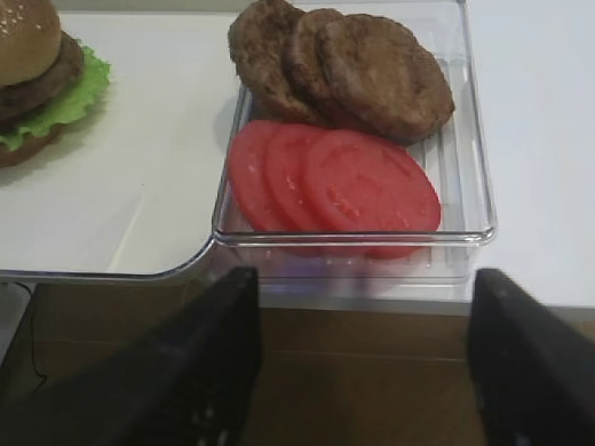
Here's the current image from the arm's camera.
What distance along the pointing axis separates the jaws from the paper-lined tray @ [113, 213]? No need to be exact. Use a full sentence.
Along the tool axis, the paper-lined tray @ [113, 213] sits beyond the tool tip by 19 cm.
How far is the paper-lined tray @ [113, 213] displaced sideways from the gripper fingers? No need to be exact. Use a full sentence.
Laterally, the paper-lined tray @ [113, 213] lies away from the gripper tips by 15 cm left.
